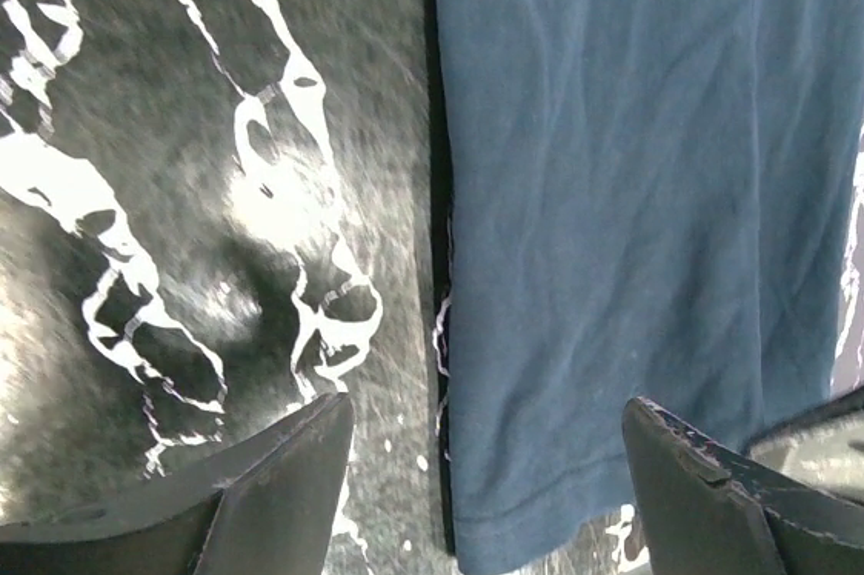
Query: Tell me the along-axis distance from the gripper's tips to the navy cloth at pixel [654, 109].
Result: 4.9 in
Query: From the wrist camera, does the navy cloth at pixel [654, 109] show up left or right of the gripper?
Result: right
